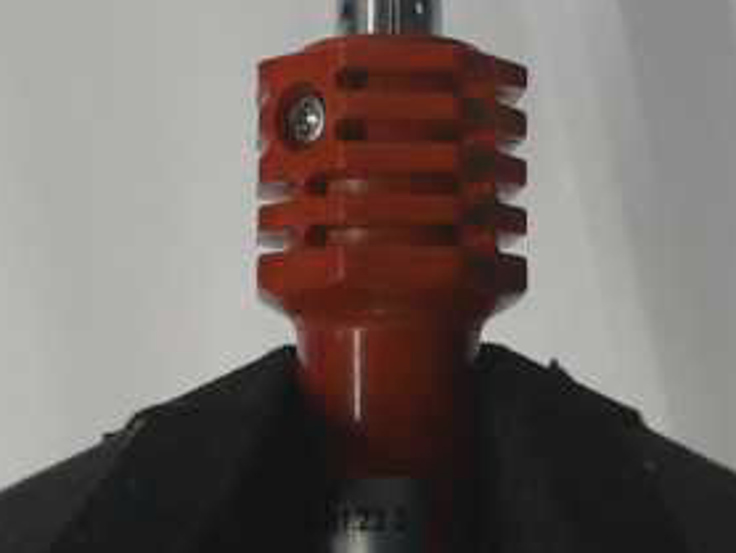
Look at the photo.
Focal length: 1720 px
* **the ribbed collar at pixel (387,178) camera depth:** 14.6cm
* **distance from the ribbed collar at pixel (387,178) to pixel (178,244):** 7.0cm
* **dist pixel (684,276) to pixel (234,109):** 5.9cm
